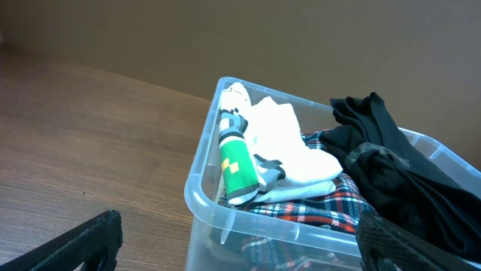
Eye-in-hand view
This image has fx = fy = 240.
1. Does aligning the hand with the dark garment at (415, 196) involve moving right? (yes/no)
Yes
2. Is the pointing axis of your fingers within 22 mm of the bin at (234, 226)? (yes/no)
No
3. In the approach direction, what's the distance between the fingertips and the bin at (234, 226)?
3.7 cm
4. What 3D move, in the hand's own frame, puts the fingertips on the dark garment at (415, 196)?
Right 16.8 cm, down 8.2 cm and forward 11.3 cm
